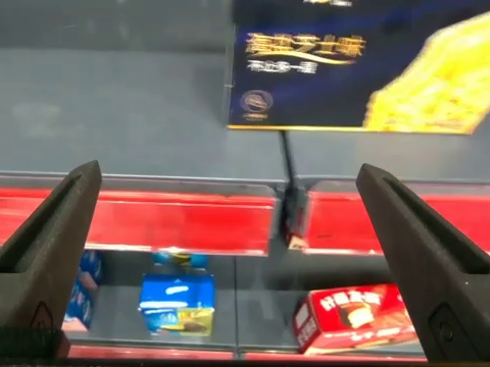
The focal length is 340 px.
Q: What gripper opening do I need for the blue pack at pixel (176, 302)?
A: 9.6 cm
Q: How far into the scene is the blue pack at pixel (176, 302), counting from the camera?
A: 43.3 cm
